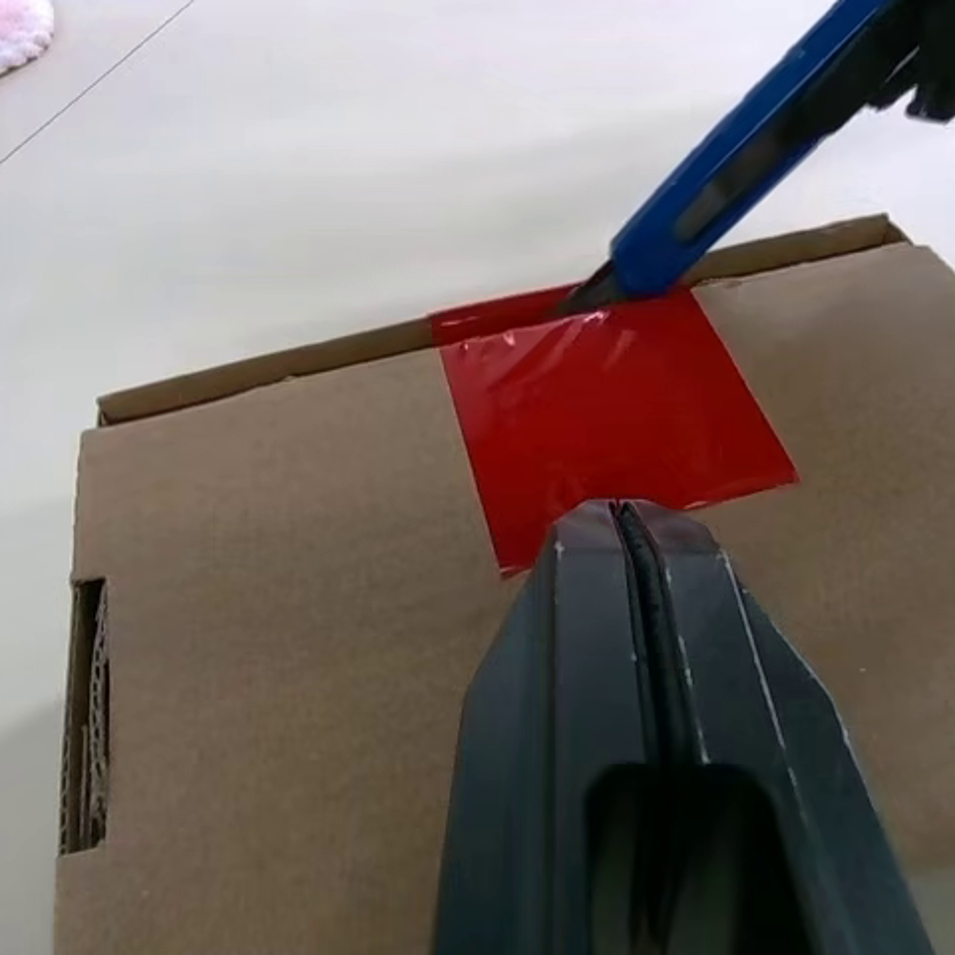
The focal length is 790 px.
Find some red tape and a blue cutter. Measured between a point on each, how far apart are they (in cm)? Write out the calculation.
Red tape: at (607, 416), depth: about 13.1 cm
Blue cutter: at (753, 146), depth: about 14.3 cm
Offset across the image: about 5.8 cm
Depth offset = 14.3 - 13.1 = 1.2 cm
Straight-line distance = sqrt(offset across the image^2 + depth offset^2) = sqrt(5.8^2 + 1.2^2) = 5.9 cm
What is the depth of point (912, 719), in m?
0.099
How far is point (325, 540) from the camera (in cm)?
11.5
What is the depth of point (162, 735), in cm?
9.8
